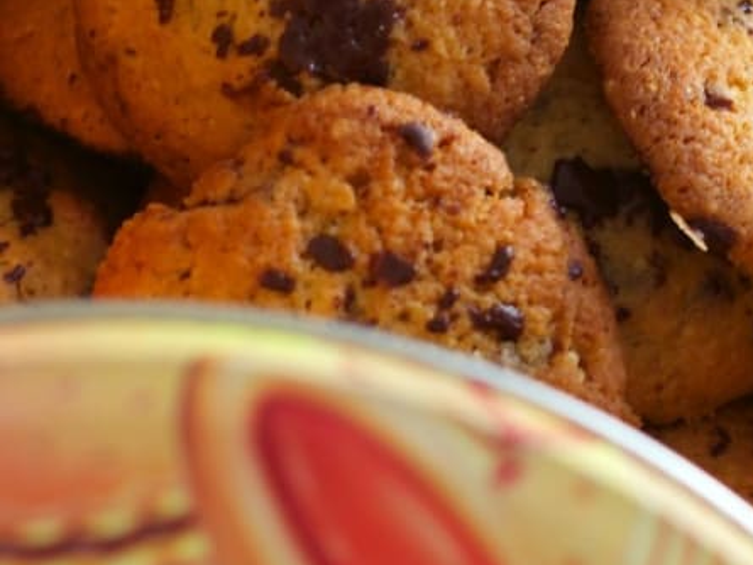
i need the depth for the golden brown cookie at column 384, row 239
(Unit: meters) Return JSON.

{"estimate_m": 0.253}

